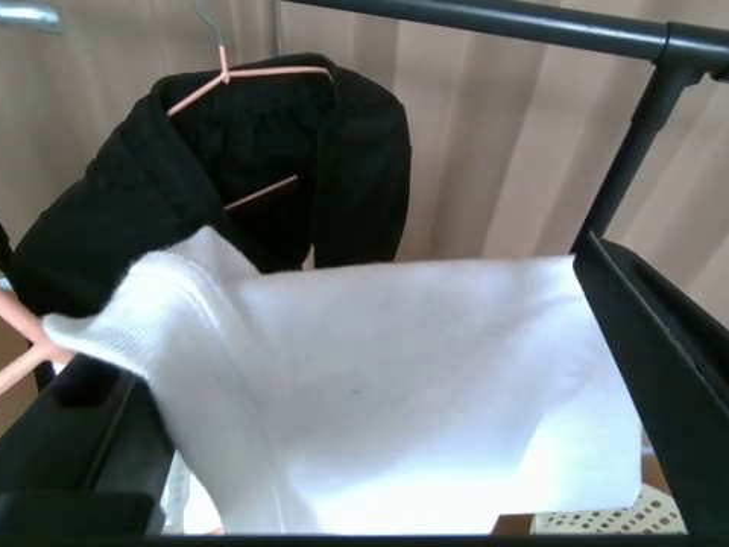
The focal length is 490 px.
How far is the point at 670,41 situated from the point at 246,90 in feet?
1.096

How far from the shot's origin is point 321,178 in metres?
0.517

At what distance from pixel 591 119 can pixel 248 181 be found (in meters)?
0.564

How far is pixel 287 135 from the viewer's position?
0.515 m

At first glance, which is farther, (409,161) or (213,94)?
(409,161)

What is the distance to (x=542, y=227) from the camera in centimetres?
94.2

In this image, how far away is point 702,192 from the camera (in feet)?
2.587

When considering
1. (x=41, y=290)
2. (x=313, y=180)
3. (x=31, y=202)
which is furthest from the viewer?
(x=31, y=202)

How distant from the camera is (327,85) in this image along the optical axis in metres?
0.489

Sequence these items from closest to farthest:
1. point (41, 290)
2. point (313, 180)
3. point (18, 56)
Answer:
point (41, 290)
point (313, 180)
point (18, 56)

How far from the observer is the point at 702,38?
12.12 inches

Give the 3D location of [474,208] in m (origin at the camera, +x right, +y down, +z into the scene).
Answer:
(0.198, -0.117, 0.903)

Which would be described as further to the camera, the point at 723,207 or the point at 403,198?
the point at 723,207

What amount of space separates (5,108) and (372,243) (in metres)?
0.825

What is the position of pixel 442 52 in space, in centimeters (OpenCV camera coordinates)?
(11.6, -33.2, 74.3)

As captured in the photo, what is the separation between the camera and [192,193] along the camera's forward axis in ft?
1.409

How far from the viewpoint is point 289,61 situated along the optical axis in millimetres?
460

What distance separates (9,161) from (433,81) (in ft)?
2.992

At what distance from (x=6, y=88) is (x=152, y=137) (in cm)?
75.2

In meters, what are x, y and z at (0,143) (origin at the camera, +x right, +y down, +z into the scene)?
(-0.759, -0.270, 1.016)

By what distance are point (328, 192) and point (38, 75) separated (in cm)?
70.3

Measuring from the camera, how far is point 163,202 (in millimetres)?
428

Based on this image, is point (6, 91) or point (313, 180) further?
point (6, 91)
